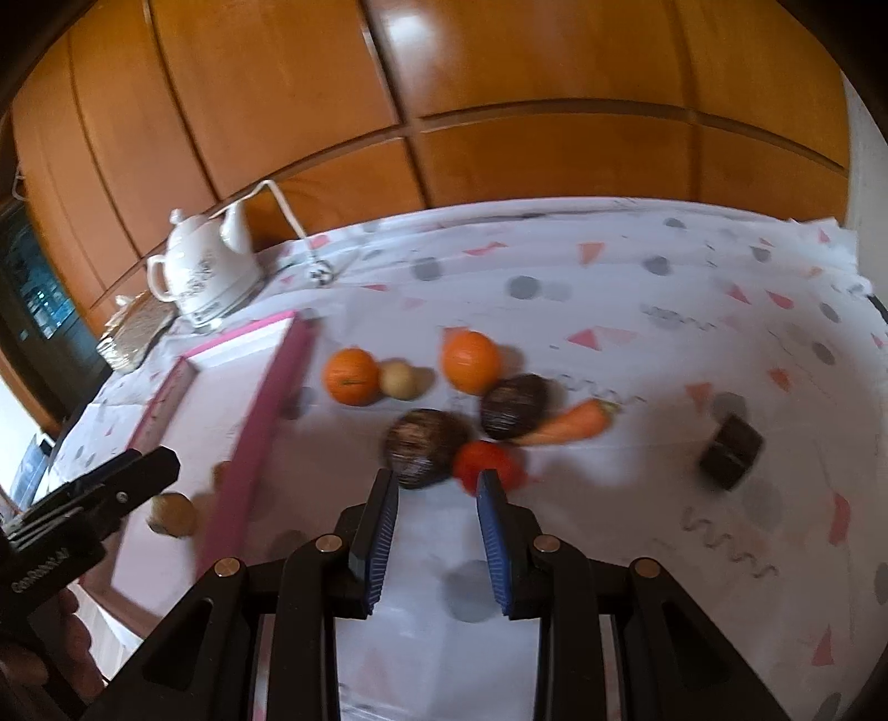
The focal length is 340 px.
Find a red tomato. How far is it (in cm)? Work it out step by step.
Pixel: (476, 456)
Edge pixels: (453, 470), (518, 462)
Span in pixels = √((518 − 453)² + (470 − 462)²) = 65 px
Physical span ≈ 3.3 cm
Depth = focal length × physical span ÷ span in pixels = 340 × 3.3 ÷ 65 = 17.3 cm
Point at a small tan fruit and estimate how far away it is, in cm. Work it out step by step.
Pixel: (399, 381)
Edge pixels: (400, 360), (400, 399)
Span in pixels = 399 − 360 = 39 px
Physical span ≈ 2.6 cm
Depth = focal length × physical span ÷ span in pixels = 340 × 2.6 ÷ 39 = 22.7 cm
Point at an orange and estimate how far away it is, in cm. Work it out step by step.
Pixel: (349, 371)
Edge pixels: (350, 348), (351, 405)
Span in pixels = √((351 − 350)² + (405 − 348)²) = 57 px
Physical span ≈ 3.8 cm
Depth = focal length × physical span ÷ span in pixels = 340 × 3.8 ÷ 57 = 22.7 cm
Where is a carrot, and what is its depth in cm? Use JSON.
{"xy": [587, 419], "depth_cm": 17.0}
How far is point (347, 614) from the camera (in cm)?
6.6
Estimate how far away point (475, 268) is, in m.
0.320
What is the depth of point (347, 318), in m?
0.316
